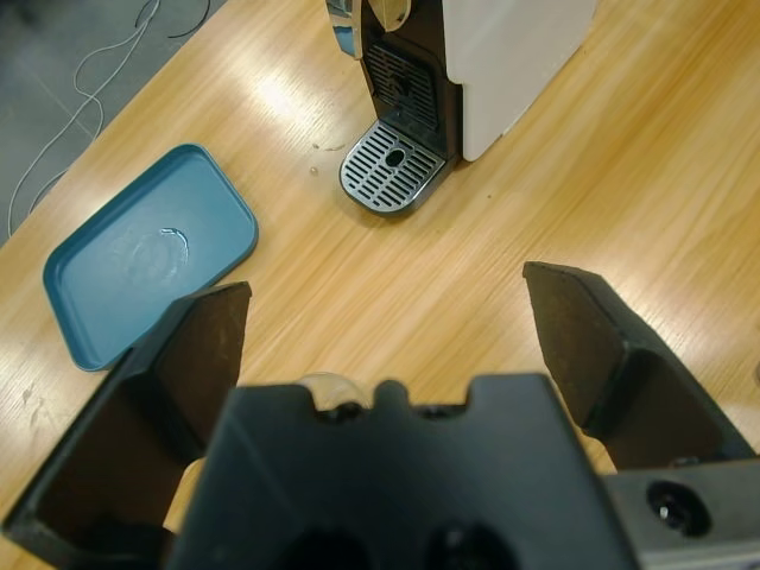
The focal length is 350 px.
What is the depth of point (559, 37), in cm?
29.3
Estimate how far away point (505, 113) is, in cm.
30.8
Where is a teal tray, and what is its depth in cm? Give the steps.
Pixel: (150, 254)
Endpoints: (58, 324), (232, 185)
Span in the image = √((232 − 58)² + (324 − 185)²) = 223 px
Physical span ≈ 24.3 cm
Depth = focal length × physical span / span in the image = 350 × 24.3 / 223 = 38.1 cm
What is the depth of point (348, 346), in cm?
31.8
